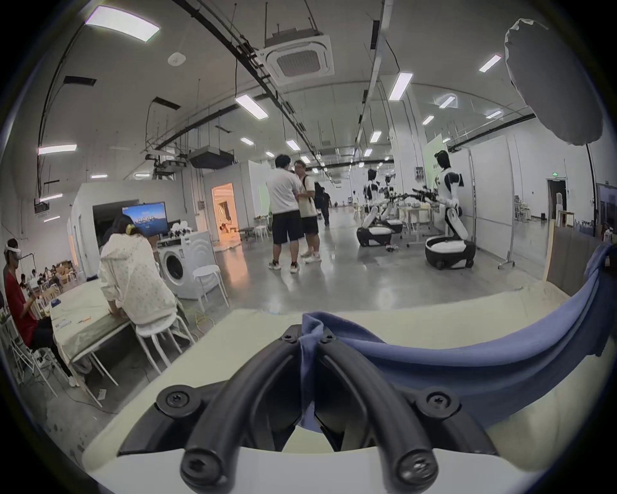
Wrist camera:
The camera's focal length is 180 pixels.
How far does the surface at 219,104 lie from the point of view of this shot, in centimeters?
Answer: 429 centimeters
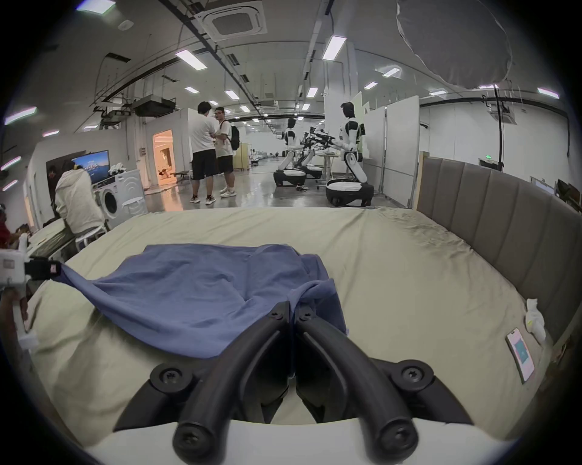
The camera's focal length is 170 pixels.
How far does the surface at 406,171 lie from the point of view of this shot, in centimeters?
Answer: 220 centimeters
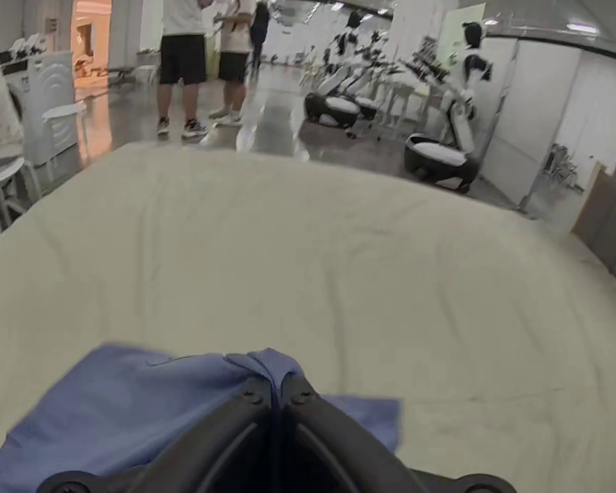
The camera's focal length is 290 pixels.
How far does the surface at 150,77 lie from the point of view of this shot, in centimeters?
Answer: 500 centimeters
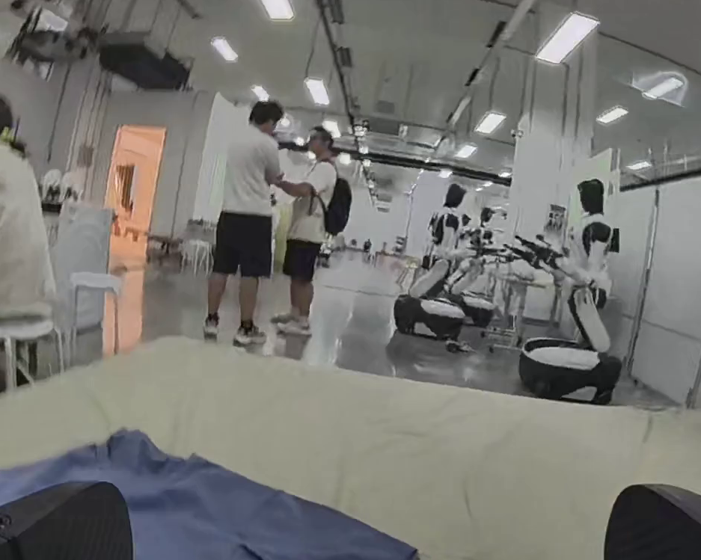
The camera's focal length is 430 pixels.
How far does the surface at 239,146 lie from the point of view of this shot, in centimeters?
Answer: 291 centimeters
